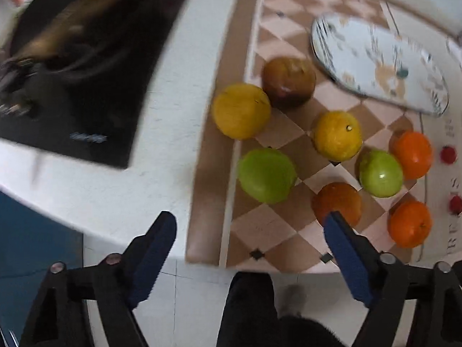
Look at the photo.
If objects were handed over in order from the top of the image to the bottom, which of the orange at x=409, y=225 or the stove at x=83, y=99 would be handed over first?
The stove.

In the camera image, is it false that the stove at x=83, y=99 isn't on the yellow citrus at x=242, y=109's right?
No.

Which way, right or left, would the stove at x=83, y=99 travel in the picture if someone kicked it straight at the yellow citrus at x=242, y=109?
Right.

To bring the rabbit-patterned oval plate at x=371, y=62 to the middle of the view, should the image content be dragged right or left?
Left.

